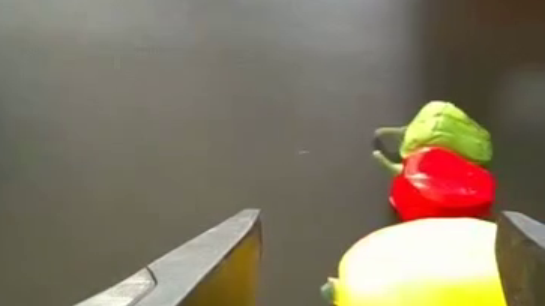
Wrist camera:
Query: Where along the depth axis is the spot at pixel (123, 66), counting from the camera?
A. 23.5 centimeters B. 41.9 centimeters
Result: A
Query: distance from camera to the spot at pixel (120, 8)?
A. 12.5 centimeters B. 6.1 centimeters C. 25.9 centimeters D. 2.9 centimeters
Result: C
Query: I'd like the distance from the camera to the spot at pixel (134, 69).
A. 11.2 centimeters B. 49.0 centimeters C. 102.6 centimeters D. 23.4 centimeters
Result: D
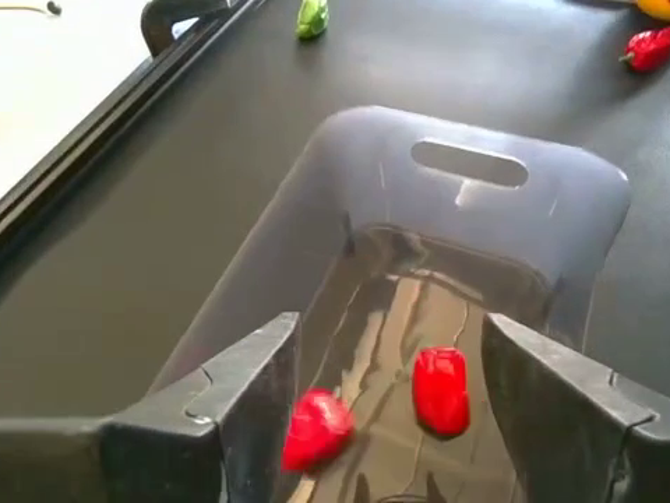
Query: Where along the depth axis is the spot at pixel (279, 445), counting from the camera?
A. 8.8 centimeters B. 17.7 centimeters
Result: A
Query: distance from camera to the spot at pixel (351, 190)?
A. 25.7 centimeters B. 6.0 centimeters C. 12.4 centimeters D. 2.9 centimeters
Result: A
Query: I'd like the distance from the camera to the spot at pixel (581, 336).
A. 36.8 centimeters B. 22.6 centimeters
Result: B
